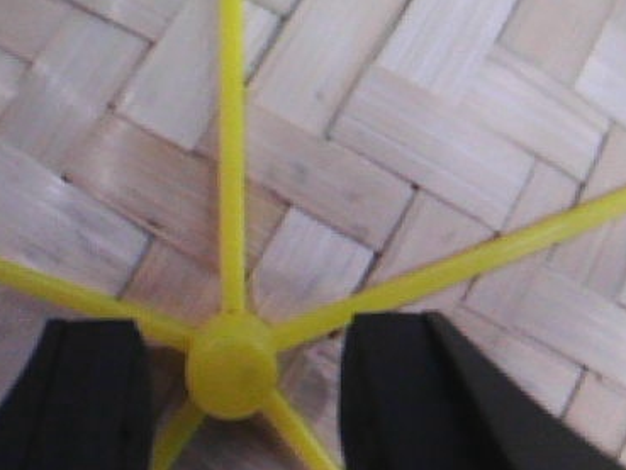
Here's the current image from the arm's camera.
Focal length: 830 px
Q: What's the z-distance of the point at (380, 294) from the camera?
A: Roughly 14.1 centimetres
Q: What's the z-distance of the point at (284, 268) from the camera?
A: Roughly 13.8 centimetres
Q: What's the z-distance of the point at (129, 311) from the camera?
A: Roughly 13.7 centimetres
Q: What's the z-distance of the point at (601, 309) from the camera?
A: Roughly 15.2 centimetres
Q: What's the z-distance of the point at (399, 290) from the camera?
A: Roughly 14.1 centimetres
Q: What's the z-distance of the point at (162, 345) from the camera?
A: Roughly 13.8 centimetres
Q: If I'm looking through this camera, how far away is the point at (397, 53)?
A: Roughly 14.4 centimetres
